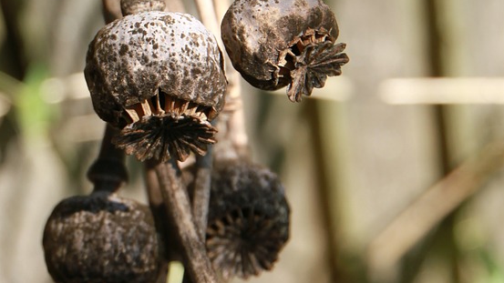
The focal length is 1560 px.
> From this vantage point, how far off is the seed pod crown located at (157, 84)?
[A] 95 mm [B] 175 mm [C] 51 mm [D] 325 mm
[D]
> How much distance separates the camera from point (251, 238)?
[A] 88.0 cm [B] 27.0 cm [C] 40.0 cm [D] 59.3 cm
[C]
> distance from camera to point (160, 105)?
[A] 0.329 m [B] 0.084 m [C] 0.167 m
[A]
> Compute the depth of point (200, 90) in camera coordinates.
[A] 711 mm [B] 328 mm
[B]
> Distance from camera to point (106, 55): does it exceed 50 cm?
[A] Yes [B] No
[B]
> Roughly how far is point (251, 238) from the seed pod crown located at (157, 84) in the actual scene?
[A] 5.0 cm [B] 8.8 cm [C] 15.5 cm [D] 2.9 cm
[B]
